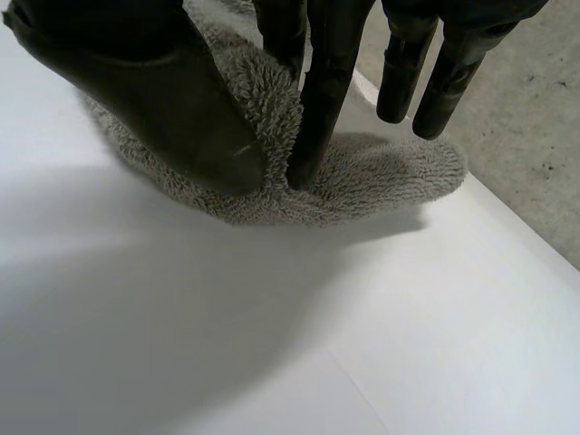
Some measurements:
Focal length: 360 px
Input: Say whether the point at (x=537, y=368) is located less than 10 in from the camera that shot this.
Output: yes
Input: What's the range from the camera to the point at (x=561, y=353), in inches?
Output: 8.5 in
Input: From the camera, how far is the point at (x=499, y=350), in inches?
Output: 6.9 in
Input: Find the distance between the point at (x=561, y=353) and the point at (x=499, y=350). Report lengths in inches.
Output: 3.0 in
